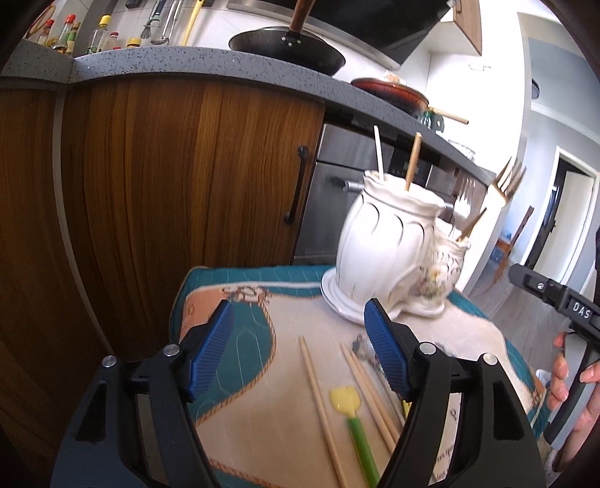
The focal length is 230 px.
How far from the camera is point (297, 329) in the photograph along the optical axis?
21.6 cm

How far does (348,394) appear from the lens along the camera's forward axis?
0.160 metres

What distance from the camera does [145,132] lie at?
10.26 inches

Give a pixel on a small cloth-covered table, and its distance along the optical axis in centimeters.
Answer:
(278, 409), 13.9 centimeters

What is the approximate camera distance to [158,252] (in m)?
0.365

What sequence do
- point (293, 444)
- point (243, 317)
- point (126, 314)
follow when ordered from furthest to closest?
1. point (126, 314)
2. point (243, 317)
3. point (293, 444)

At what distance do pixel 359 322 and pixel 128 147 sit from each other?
0.394 meters

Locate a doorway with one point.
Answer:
(563, 225)

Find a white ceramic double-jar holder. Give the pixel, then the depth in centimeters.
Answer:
(390, 255), 18.6 centimeters

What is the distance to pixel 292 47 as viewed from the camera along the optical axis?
1.348 feet

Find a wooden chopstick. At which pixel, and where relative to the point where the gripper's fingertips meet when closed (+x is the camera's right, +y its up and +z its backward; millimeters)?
[411,161], offset (90, 100, -25)

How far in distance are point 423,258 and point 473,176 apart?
2.748ft

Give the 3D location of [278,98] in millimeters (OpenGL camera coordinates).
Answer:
(-31, 243, -323)

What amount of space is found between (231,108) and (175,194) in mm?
164

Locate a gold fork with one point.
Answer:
(503, 188)

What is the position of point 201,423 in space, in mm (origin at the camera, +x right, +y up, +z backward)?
(-65, -120, -113)

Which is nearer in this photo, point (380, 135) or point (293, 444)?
point (293, 444)

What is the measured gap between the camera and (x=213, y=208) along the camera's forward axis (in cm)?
37.6

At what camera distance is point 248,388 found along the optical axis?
150mm

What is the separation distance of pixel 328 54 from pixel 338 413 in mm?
716

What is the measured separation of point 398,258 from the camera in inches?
7.27

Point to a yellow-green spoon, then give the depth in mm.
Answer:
(353, 424), 132 mm

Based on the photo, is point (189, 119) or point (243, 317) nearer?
point (243, 317)
